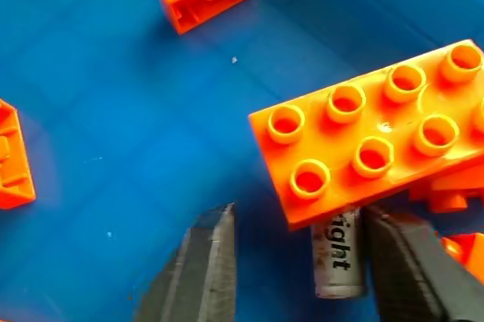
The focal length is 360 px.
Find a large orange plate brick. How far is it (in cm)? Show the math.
Location: (398, 130)
Edge pixels: (373, 73), (412, 182)
Size in pixels = √((412 − 373)² + (182 − 73)²) = 116 px
Real size ≈ 2.8 cm
Distance = focal length × real size / size in pixels = 360 × 2.8 / 116 = 8.7 cm
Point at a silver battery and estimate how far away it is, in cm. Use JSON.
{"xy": [339, 255], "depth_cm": 8.9}
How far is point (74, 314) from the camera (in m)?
0.10
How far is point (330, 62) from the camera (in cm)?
11.4
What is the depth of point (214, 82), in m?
0.11
